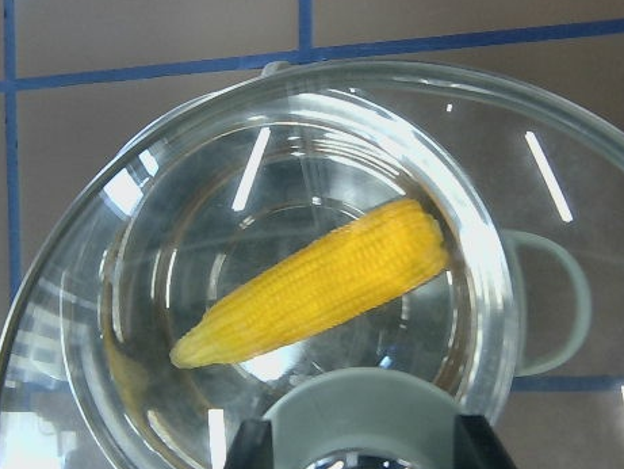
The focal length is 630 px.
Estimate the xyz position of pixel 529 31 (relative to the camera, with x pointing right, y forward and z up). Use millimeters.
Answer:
(151, 428, 140)

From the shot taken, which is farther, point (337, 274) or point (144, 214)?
point (337, 274)

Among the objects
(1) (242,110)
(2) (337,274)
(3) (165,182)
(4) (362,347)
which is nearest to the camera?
(1) (242,110)

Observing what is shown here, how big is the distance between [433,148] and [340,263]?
13.4 cm

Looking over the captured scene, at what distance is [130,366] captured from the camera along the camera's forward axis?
265 millimetres

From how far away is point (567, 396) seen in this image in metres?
0.42

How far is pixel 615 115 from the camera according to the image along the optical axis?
0.42m

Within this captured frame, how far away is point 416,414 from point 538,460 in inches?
12.54

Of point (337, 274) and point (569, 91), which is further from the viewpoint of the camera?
point (569, 91)

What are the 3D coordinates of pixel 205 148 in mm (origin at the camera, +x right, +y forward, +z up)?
(-39, 225, 31)

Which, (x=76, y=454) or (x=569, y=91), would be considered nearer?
(x=76, y=454)

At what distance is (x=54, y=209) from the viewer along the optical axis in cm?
49.5

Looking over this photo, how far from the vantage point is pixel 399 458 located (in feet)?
0.46

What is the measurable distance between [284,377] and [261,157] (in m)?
0.16

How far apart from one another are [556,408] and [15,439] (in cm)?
34.1

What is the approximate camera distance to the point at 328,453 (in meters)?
0.14

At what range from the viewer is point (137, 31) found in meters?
0.48

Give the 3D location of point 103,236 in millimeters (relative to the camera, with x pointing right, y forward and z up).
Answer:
(-73, 220, -1)

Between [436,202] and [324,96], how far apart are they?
70 millimetres

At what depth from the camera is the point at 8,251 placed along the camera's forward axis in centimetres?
50.3

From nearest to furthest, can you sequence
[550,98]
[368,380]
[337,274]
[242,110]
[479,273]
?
[368,380] → [550,98] → [242,110] → [479,273] → [337,274]

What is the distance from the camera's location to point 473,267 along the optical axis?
0.26 m

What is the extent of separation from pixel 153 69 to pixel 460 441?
0.41 m
